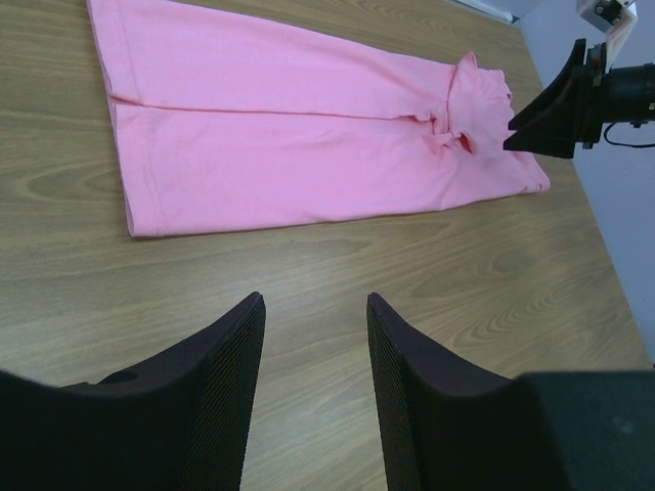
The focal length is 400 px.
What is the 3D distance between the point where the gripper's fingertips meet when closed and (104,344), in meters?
0.19

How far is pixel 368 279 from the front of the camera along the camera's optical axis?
1.332 ft

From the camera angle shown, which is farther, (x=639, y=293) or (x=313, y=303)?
(x=639, y=293)

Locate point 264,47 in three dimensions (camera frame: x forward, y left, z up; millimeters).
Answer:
(410, 68, 210)

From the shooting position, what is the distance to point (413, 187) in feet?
1.56

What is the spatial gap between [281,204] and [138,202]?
123mm

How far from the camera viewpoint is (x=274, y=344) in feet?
1.09

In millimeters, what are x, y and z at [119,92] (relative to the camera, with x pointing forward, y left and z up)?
(307, 163, 123)

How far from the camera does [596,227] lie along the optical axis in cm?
74.7

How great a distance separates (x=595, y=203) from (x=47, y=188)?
85.8cm

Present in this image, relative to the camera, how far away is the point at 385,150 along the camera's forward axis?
1.532ft

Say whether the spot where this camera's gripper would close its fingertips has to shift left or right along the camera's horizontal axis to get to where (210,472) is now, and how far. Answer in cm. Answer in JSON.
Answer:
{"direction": "left", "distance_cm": 2.0}

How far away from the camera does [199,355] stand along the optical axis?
0.09m

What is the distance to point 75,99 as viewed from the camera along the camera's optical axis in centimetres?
29.8

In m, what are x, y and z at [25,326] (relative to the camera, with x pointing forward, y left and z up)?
(0.244, 0.189, -0.047)

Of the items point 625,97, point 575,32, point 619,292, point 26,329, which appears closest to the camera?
point 26,329

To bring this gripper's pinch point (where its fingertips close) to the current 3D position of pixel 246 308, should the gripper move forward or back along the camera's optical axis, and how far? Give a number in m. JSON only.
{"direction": "back", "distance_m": 0.023}

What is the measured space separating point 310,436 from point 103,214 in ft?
0.77

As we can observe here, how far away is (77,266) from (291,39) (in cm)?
31.6

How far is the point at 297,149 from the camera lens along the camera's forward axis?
1.305 feet

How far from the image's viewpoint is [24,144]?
0.891 feet

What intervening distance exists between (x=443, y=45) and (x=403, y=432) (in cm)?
67.6

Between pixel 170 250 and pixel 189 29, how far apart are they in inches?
8.39

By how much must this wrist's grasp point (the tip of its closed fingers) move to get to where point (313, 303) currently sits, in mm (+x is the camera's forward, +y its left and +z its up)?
(213, 9, -31)

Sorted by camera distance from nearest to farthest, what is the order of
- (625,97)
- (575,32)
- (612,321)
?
(625,97)
(612,321)
(575,32)

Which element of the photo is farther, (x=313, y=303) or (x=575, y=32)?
(x=575, y=32)

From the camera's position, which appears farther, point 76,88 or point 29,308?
point 76,88
